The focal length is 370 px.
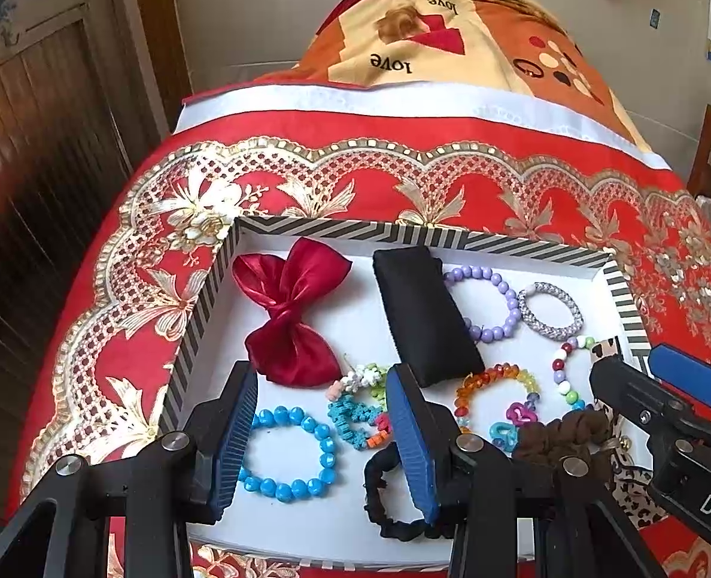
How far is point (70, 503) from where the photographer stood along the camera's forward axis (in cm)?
4.8

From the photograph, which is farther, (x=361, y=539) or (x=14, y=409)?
(x=14, y=409)

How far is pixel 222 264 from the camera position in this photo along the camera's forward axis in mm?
254

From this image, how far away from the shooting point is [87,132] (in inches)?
15.66

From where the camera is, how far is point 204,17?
520 millimetres

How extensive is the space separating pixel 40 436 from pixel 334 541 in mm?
221

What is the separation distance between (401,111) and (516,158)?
13.5cm

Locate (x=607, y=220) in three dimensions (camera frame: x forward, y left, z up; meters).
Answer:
(0.360, -0.302, 0.079)

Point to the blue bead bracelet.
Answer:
(287,454)

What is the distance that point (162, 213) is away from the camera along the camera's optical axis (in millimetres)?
323

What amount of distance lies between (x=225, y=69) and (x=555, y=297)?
2.311 feet

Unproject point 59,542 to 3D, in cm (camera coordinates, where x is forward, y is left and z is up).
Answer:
(3.8, 5.2, -4.7)

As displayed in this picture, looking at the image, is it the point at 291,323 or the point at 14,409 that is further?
the point at 14,409

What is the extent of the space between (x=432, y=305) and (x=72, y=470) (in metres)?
0.214

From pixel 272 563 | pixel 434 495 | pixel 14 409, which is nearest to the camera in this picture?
pixel 434 495

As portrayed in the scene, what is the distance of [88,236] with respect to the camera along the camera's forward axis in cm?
43.3

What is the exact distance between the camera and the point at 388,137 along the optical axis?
36.0cm

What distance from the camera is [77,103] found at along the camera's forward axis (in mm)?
358

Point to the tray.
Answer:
(205,306)
